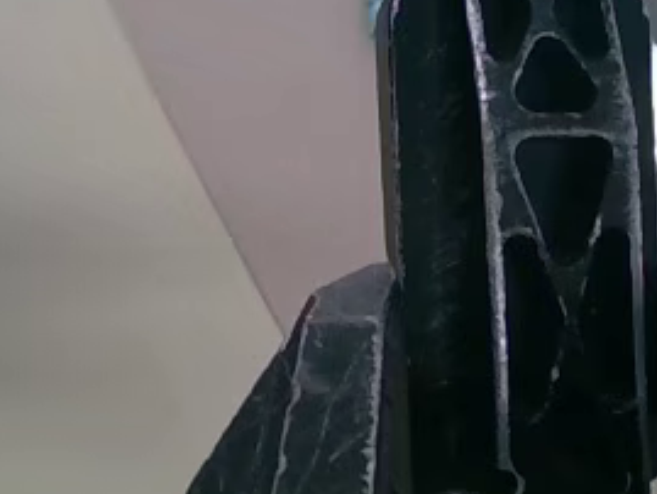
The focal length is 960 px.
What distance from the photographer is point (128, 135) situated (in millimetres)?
366

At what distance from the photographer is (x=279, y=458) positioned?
2.72 inches

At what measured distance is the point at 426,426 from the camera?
0.293 ft

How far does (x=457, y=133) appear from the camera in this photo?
0.298ft

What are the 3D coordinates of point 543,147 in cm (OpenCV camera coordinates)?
(2.1, -0.9, 8.9)

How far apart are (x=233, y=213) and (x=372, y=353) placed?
294mm

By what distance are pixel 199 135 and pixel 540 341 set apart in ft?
1.023

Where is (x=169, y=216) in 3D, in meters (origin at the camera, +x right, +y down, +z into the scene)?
(-0.054, -0.011, 0.351)

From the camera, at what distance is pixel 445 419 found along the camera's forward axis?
0.089 metres

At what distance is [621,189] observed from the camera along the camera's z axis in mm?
89

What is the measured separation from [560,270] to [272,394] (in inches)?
1.18

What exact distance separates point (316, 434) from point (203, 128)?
1.090 ft

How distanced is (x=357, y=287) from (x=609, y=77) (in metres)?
0.031

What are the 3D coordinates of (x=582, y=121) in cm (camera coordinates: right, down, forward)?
(2.4, -1.2, 8.9)

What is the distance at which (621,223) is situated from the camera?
3.49 inches

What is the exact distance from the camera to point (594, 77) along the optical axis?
0.294ft

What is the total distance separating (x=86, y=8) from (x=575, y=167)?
34.3 centimetres

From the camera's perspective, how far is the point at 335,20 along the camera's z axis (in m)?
0.504
